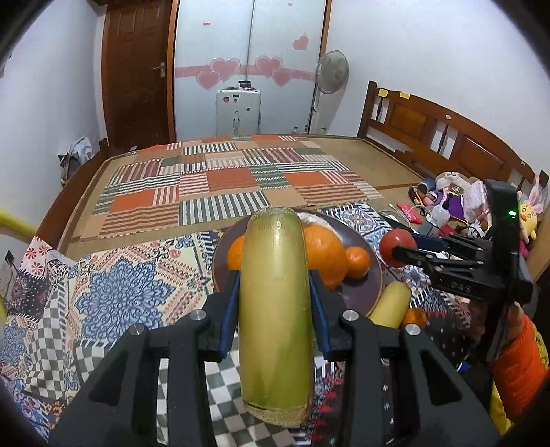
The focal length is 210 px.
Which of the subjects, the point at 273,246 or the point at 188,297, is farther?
the point at 188,297

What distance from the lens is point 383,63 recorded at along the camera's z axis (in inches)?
44.43

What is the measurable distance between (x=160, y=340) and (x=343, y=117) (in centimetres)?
209.7

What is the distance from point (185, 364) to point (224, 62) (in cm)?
212.1

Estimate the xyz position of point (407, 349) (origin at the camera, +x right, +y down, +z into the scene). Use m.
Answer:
(0.046, 0.045, 0.053)

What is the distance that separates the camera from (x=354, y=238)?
0.890ft

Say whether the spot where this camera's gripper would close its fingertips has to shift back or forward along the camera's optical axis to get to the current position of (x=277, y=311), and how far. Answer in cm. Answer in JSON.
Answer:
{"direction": "back", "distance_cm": 4.3}

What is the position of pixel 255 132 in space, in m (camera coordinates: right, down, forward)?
(-0.165, -0.752, 1.672)

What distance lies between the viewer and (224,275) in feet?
0.691

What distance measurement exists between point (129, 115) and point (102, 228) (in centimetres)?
216.8

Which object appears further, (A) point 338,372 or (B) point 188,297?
(B) point 188,297

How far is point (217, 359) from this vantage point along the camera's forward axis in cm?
6.5

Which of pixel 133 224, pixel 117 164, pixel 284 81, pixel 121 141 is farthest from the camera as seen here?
pixel 121 141

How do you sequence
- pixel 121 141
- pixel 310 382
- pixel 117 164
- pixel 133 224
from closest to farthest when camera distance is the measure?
pixel 310 382, pixel 133 224, pixel 117 164, pixel 121 141

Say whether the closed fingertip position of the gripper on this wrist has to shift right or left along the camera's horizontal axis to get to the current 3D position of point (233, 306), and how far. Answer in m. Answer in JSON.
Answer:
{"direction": "left", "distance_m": 0.019}

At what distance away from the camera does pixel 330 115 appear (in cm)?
189.9

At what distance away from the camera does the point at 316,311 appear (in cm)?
8.6

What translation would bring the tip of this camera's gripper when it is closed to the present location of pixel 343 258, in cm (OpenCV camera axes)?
(6.4, -0.1, 5.9)

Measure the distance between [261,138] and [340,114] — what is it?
3.453 feet

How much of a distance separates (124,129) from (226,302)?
109.95 inches

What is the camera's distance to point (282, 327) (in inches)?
3.31

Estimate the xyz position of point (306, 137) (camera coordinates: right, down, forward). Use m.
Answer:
(0.208, -0.570, 1.350)

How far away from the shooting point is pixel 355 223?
336 mm

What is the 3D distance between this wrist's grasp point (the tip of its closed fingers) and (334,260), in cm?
7.4

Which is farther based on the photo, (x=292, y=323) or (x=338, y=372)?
(x=338, y=372)

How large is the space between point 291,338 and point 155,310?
0.177 m

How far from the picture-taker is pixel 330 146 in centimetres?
124.4
